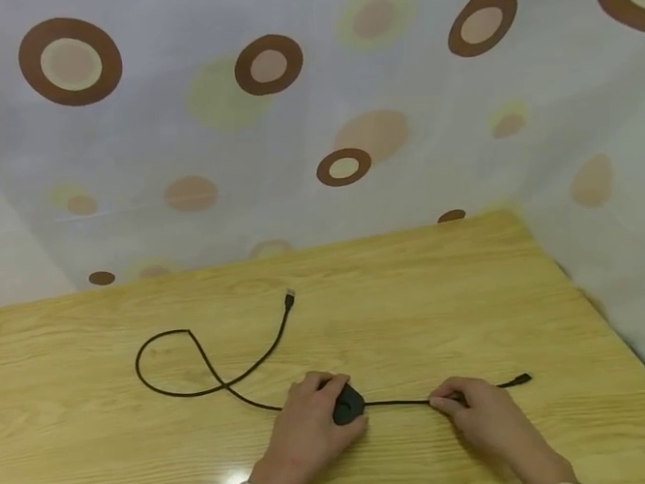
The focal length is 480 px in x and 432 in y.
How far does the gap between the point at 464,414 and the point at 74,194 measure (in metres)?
0.55

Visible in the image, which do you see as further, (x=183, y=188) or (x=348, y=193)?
(x=348, y=193)

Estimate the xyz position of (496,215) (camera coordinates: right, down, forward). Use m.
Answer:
(0.262, -0.046, 0.864)

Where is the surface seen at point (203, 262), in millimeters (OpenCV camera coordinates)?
(-196, 37, 774)

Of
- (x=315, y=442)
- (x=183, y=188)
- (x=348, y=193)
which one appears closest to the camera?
(x=315, y=442)

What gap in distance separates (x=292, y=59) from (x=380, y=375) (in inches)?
17.50

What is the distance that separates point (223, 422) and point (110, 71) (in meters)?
0.49

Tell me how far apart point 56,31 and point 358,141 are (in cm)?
39.1

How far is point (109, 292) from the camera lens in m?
0.74

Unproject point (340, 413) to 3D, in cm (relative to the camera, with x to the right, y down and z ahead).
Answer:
(1.9, 22.7, 58.9)

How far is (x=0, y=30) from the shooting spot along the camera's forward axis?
1.318ft

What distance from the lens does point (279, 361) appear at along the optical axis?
2.203 ft

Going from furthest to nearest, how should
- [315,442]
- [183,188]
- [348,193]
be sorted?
[348,193] > [183,188] > [315,442]

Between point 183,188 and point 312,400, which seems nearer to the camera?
point 312,400

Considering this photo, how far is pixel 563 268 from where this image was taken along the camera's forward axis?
2.602 ft

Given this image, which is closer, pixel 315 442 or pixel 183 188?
pixel 315 442

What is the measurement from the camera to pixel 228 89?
21.11 inches

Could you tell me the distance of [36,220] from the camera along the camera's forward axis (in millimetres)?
588

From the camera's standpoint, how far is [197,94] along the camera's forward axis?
525 mm

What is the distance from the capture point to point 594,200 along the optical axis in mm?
707

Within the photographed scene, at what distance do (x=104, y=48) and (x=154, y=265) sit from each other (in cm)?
39.7

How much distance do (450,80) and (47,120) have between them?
1.531ft

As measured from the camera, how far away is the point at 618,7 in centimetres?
57.9
